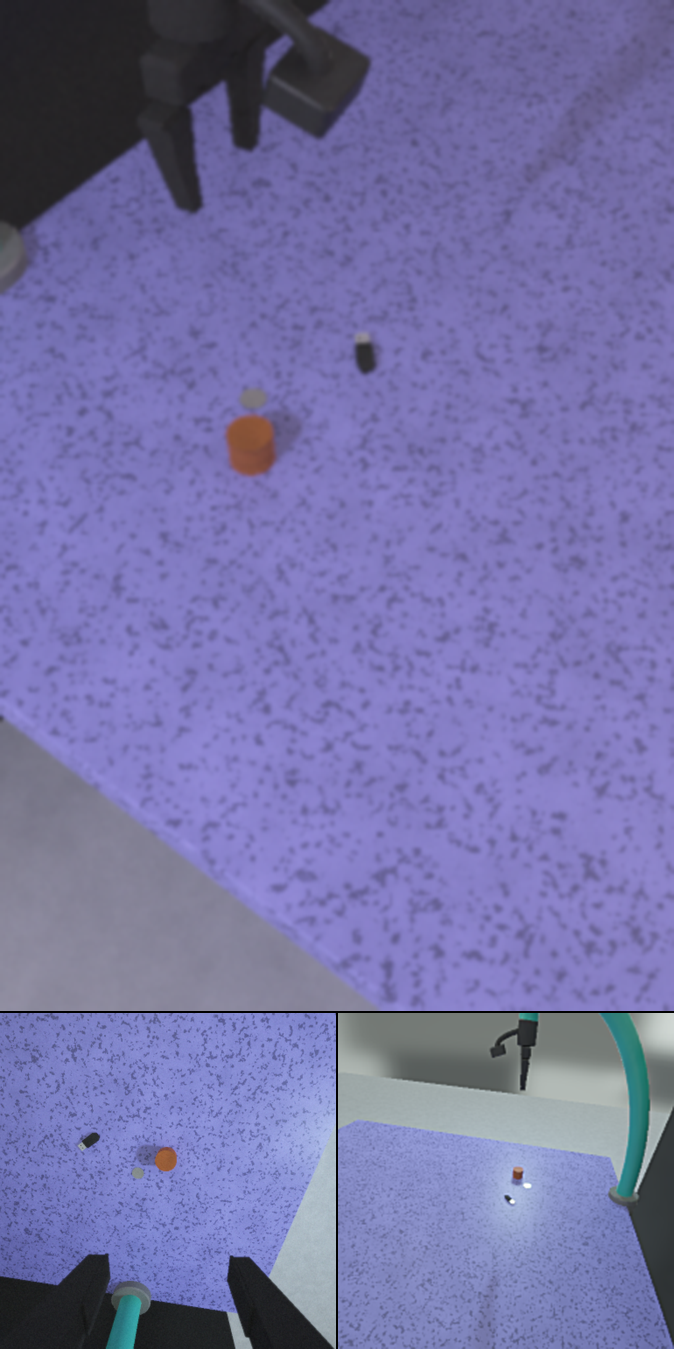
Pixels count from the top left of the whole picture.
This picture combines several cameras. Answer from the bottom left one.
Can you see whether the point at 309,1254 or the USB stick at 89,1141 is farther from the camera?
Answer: The point at 309,1254.
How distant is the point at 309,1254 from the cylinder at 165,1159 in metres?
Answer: Around 1.602m.
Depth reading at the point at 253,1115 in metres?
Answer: Around 0.345m.
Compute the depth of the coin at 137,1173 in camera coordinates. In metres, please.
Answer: Around 0.387m.
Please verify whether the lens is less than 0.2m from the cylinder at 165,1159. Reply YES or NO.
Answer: NO.
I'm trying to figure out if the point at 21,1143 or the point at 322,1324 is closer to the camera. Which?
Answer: The point at 21,1143.
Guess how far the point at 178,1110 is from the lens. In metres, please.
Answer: Around 0.348m.
